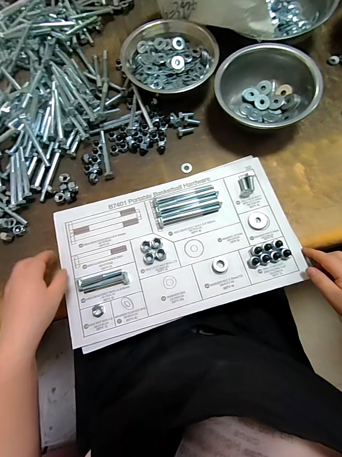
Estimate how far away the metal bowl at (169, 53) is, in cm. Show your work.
Opposite edges: (119, 57), (219, 57)
True size ≈ 20.2 cm
Apparent size = 219 − 119 = 100 px
Focal length ≈ 220 px
Depth = focal length × true size / apparent size = 220 × 20.2 / 100 = 44.4 cm
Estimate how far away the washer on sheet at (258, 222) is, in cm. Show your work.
Opposite edges: (247, 221), (268, 221)
True size ≈ 3.6 cm
Apparent size = 268 − 247 = 21 px
Depth = focal length × true size / apparent size = 220 × 3.6 / 21 = 37.7 cm
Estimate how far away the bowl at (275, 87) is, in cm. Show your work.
Opposite edges: (213, 86), (323, 86)
True size ≈ 20.1 cm
Apparent size = 323 − 213 = 110 px
Depth = focal length × true size / apparent size = 220 × 20.1 / 110 = 40.2 cm
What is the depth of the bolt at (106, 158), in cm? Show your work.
Opposite edges: (100, 131), (110, 179)
True size ≈ 9.4 cm
Apparent size = √((110 − 100)² + (179 − 131)²) = 49 px
Depth = focal length × true size / apparent size = 220 × 9.4 / 49 = 42.2 cm
